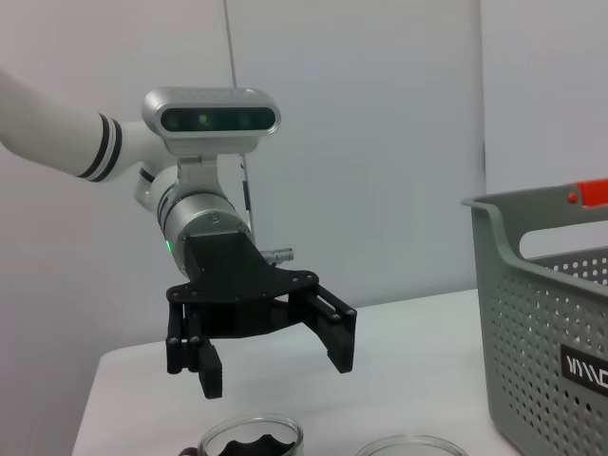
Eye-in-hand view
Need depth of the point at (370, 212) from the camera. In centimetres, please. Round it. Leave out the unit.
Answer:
88
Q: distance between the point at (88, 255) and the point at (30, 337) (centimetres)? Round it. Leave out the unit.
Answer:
14
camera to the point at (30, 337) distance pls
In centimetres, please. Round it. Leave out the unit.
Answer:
81
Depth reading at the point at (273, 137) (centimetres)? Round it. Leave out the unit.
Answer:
83
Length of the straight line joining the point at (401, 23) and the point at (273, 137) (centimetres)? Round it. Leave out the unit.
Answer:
25
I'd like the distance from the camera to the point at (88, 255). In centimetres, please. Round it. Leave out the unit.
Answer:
81
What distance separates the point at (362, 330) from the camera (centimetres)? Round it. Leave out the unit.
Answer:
77
